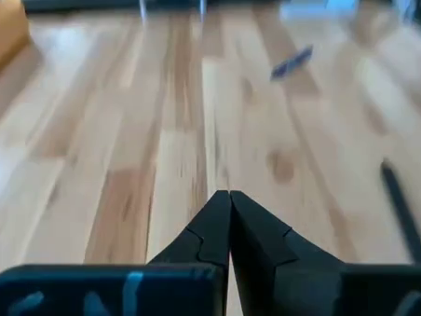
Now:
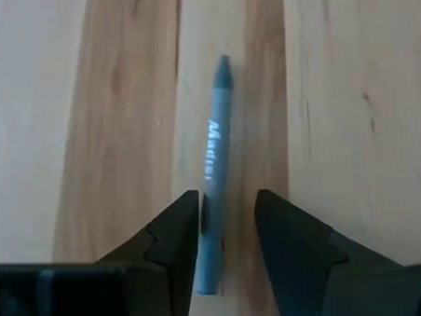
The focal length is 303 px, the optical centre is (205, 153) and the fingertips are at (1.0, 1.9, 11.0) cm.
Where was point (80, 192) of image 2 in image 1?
out of view
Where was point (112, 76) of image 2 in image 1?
[108, 250]
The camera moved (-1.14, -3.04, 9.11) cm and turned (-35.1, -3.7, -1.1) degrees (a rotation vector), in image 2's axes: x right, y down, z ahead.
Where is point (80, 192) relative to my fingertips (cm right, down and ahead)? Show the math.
Same point in image 1: out of view, so can't triangulate
Estimated depth ≈ 11.4 cm
Right of the camera = (x - centre x) · depth / focal length = (80 - 205) · 11.4 / 303 = -4.7 cm
Down from the camera = (y - centre y) · depth / focal length = (192 - 153) · 11.4 / 303 = 1.5 cm
From the fingertips = (right, down, depth) - fingertips = (-4.7, 1.5, 11.4) - (1.0, 1.9, 11.0) = (-5.7, -0.4, 0.4) cm
If I closed now, would that point be between the fingertips? no
